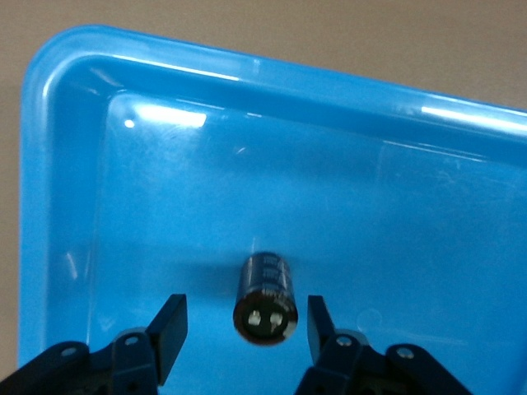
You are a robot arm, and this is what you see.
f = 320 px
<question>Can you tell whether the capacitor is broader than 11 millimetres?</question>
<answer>yes</answer>
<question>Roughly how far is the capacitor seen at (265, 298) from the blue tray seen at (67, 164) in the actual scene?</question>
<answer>117 millimetres</answer>
